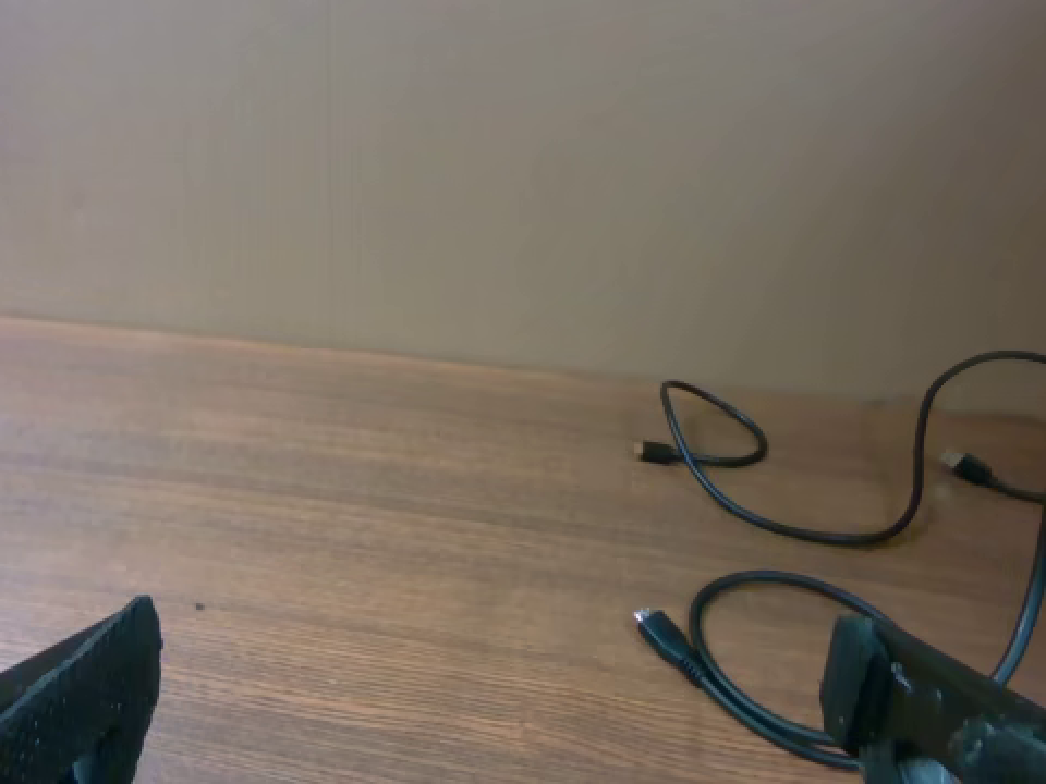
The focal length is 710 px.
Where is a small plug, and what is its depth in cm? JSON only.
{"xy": [667, 639], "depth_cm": 34.0}
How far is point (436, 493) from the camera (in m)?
0.45
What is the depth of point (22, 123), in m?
0.60
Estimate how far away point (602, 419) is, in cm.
55.7
